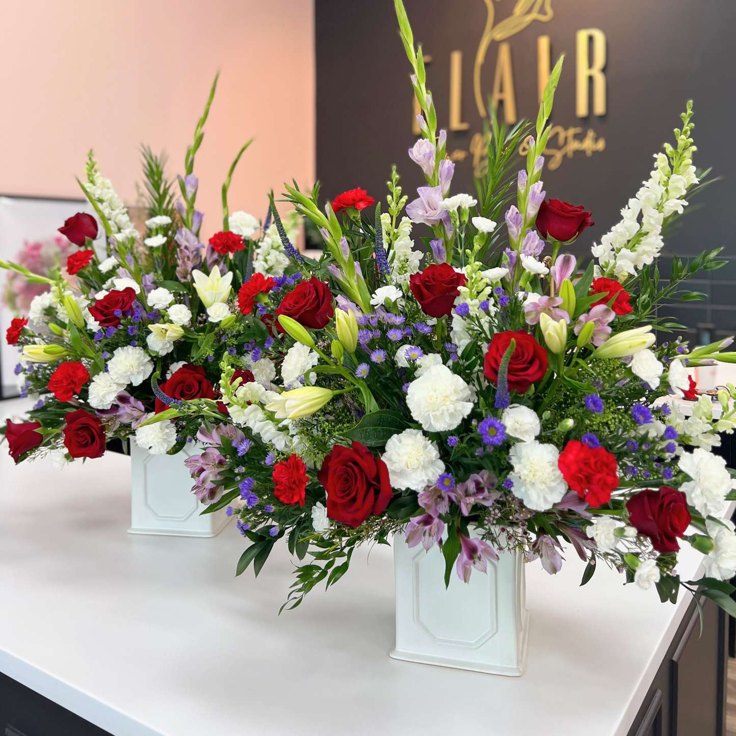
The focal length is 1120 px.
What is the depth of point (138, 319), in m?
1.562
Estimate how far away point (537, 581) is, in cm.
153.8
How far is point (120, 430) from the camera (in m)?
1.644
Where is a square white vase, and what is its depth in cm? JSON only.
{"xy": [460, 613], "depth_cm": 130.4}
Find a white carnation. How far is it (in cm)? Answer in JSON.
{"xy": [537, 474], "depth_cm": 111.6}
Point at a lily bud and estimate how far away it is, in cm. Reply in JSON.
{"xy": [626, 343], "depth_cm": 113.5}
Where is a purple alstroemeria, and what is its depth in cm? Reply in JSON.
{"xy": [475, 491], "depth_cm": 117.7}
